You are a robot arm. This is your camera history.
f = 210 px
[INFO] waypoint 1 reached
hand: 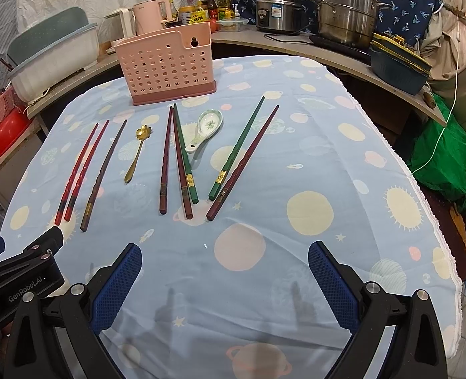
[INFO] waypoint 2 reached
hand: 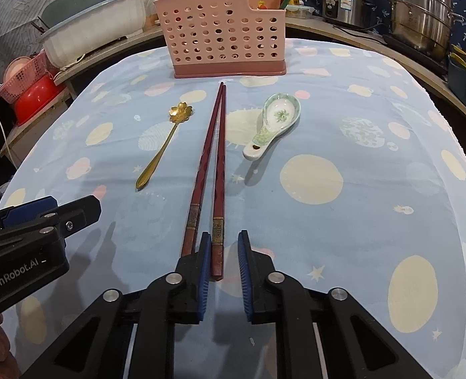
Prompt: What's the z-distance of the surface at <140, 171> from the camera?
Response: Roughly 17.6 centimetres.

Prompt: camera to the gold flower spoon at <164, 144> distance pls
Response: Roughly 19.7 centimetres from the viewpoint.

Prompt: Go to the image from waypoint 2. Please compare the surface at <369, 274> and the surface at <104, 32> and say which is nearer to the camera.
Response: The surface at <369, 274> is nearer the lens.

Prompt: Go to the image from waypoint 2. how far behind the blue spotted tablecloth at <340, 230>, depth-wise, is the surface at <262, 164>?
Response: The surface at <262, 164> sits 4.3 centimetres further back.

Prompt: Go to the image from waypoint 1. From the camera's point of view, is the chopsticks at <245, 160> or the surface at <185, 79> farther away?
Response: The surface at <185, 79> is the farther one.

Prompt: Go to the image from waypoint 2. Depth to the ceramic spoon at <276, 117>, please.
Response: The ceramic spoon at <276, 117> sits about 19.9 centimetres away.

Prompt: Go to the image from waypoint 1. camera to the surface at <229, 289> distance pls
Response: I'd say 16.3 centimetres.

